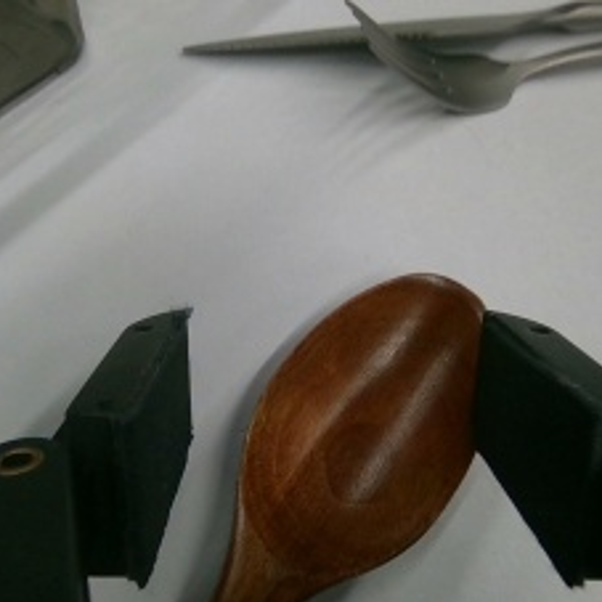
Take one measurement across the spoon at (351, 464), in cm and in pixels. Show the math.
Actual size ≈ 3.5 cm
Opposite edges: (248, 437), (453, 491)
Size in the image = √((453 − 248)² + (491 − 437)²) = 212 px
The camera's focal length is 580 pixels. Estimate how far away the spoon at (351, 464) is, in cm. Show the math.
Depth = focal length × actual size / size in the image = 580 × 3.5 / 212 = 9.6 cm
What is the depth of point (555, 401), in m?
0.07
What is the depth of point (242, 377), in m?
0.13
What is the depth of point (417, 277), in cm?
10.8
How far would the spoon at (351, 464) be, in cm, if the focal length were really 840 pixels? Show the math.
Depth = focal length × actual size / size in the image = 840 × 3.5 / 212 = 13.9 cm
